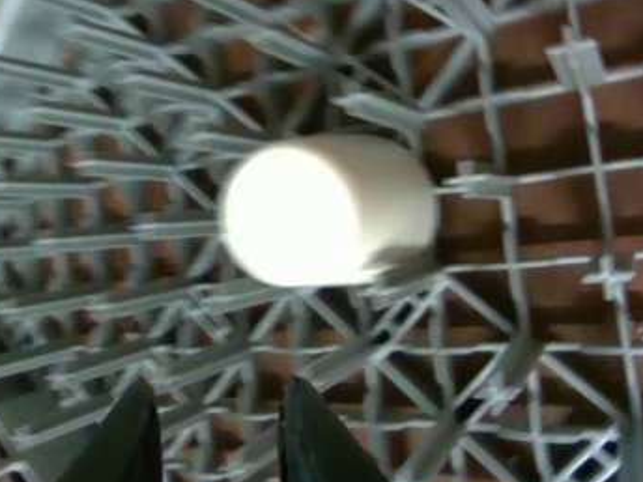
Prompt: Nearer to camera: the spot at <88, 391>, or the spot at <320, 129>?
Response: spot at <320, 129>

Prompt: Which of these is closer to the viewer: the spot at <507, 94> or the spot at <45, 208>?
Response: spot at <507, 94>

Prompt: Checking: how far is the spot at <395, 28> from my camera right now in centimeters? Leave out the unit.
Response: 30.7

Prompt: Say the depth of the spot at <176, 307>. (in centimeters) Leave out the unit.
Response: 37.5

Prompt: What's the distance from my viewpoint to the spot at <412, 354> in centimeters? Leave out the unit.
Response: 32.2

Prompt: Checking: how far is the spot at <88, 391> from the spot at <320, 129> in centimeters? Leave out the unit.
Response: 24.9

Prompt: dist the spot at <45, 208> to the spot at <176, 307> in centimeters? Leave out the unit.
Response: 14.5

